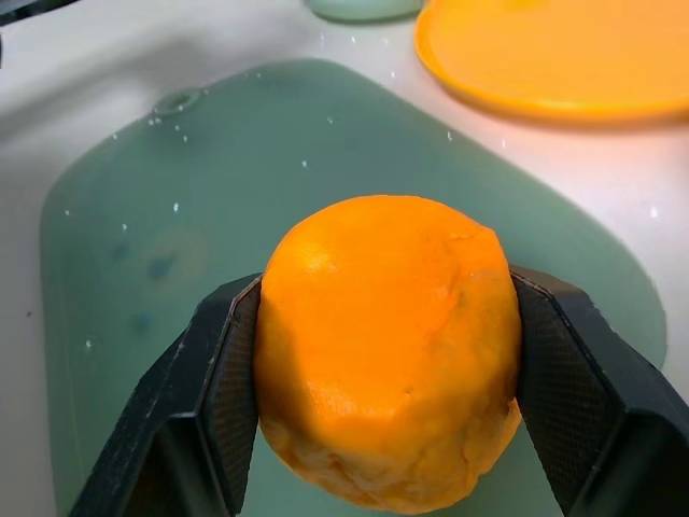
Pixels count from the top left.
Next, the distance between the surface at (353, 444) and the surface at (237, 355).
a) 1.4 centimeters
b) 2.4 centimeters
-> b)
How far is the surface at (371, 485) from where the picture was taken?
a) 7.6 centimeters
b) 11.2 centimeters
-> a)
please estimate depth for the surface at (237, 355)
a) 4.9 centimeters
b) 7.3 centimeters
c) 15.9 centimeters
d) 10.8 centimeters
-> b)
